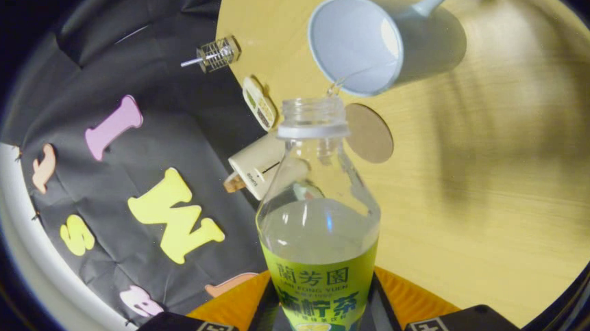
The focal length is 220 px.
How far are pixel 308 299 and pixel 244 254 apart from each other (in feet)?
2.608

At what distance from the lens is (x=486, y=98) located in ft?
0.388

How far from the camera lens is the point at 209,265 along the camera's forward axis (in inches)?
29.96

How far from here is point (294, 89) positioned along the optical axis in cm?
43.7

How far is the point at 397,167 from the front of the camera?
1.014 ft

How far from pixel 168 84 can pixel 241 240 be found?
2.356ft

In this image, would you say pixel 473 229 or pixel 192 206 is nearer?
pixel 473 229

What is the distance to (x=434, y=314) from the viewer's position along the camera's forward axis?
5.8 cm

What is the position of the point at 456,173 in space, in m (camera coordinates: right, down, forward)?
(0.178, 0.007, 0.197)

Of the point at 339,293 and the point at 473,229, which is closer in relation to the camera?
the point at 339,293

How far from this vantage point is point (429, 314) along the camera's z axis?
0.059m

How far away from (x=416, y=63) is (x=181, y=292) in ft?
3.683

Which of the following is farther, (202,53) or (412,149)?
(202,53)

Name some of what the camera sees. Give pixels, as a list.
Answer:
- worktop [511, 203]

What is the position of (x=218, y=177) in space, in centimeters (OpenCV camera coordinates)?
(-26.7, 4.4, 73.4)

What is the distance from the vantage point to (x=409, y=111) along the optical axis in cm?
22.1

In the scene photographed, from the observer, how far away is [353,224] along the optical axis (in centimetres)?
8.6

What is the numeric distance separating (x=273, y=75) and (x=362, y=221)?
0.478m
